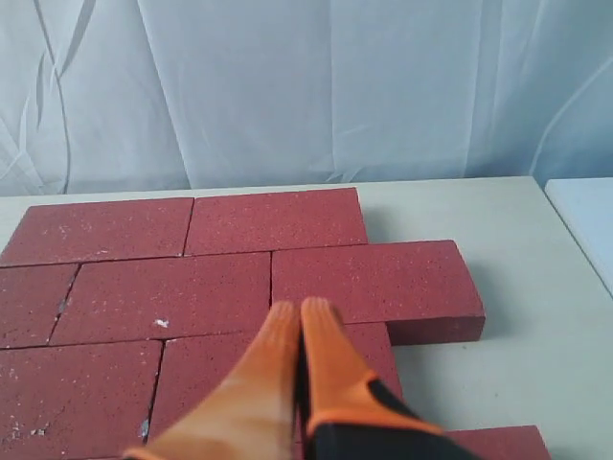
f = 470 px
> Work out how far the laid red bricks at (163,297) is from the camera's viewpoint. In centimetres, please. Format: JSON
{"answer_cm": 55.3}
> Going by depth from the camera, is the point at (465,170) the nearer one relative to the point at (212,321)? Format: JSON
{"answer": false}
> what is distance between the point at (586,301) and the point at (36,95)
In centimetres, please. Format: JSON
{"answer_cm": 79.4}
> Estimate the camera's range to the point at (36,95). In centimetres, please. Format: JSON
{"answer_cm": 69.7}
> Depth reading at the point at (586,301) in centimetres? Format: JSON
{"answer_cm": 58.0}
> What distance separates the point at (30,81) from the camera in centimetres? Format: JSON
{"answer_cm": 68.3}
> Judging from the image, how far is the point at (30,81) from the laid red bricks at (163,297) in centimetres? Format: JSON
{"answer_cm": 38.8}
